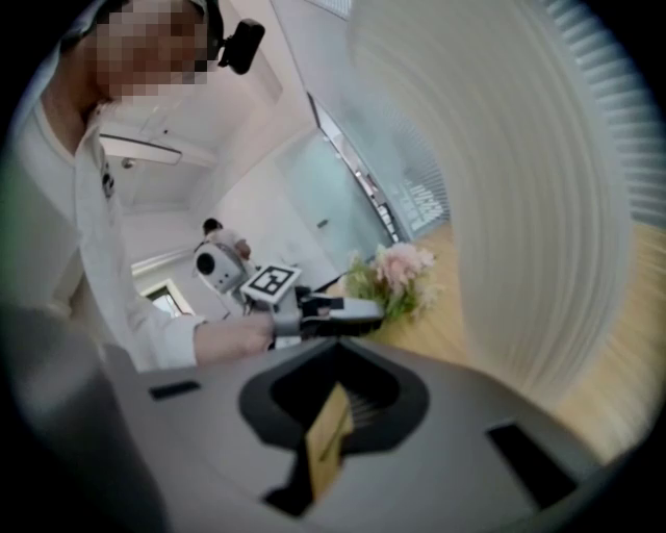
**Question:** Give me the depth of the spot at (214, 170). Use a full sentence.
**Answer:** The distance between the lens and the spot at (214, 170) is 2.38 m.

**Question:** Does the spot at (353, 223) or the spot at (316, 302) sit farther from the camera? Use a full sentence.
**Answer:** Measured from the camera, the farther of the spot at (353, 223) and the spot at (316, 302) is the spot at (353, 223).

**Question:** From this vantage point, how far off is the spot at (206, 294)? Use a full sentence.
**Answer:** Relative to the camera, the spot at (206, 294) sits at a depth of 2.46 m.

